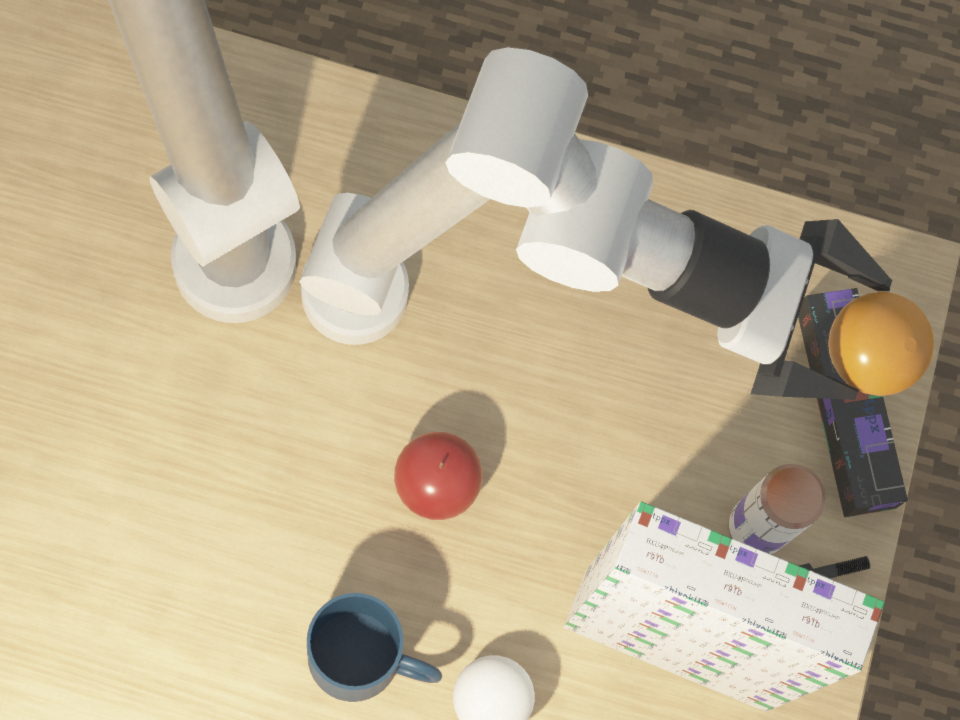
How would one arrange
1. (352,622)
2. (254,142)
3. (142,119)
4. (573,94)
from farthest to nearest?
(142,119)
(352,622)
(254,142)
(573,94)

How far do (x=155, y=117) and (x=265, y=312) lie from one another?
305 millimetres

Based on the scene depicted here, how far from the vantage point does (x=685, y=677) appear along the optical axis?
1601 millimetres

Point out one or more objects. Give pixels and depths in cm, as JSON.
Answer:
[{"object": "can", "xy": [778, 508], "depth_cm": 151.4}]

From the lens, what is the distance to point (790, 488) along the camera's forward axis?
4.983ft

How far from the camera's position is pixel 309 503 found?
5.319 feet

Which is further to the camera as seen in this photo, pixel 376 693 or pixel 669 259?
pixel 376 693

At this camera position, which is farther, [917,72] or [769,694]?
[917,72]

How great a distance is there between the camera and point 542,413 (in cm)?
165.9

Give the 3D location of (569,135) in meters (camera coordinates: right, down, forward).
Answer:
(0.057, -0.143, 1.216)

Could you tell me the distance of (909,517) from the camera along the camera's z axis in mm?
2589

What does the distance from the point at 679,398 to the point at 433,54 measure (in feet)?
3.854

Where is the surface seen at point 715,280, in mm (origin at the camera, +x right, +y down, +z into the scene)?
(157, -53, 1272)

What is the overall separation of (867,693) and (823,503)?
42.44 inches

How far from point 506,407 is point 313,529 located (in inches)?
7.80

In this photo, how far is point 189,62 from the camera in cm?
131.8

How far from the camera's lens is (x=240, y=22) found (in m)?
2.711

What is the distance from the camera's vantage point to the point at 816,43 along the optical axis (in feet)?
9.099
